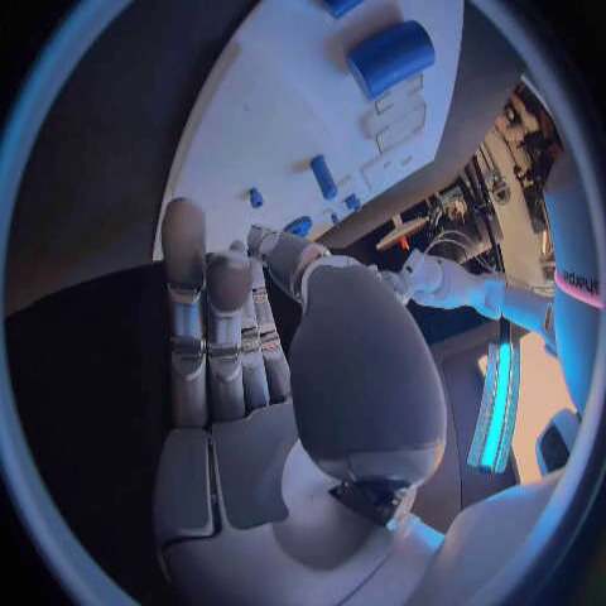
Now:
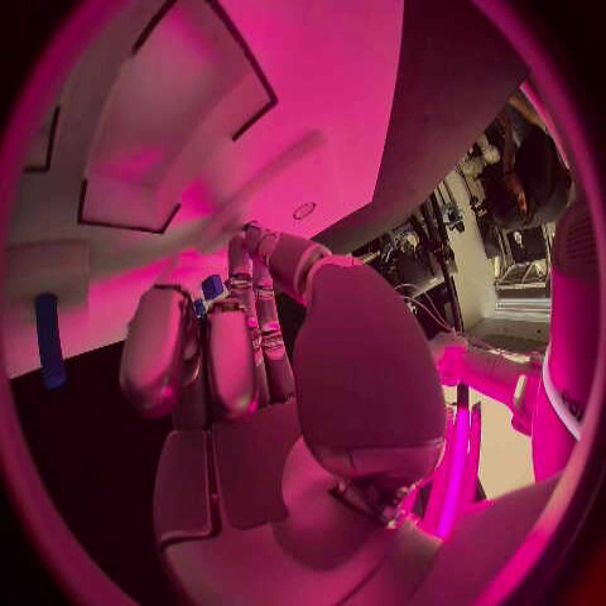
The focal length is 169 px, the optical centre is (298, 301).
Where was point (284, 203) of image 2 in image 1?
[399, 157]
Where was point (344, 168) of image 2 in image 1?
[424, 143]
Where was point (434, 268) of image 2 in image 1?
[482, 234]
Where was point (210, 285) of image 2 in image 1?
[352, 200]
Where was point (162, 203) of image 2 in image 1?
[387, 143]
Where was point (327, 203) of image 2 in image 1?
[412, 161]
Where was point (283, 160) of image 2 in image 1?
[408, 138]
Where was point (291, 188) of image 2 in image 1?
[404, 150]
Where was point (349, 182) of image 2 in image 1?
[424, 150]
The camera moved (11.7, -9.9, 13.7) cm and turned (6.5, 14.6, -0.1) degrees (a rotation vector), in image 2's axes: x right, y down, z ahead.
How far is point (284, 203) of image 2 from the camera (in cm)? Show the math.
Same point in image 1: (399, 157)
Lens distortion: too large to triangulate
Estimated depth ≈ 12.7 cm
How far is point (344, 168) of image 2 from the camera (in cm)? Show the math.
Same point in image 1: (424, 143)
Lens distortion: too large to triangulate
Estimated depth ≈ 11.9 cm
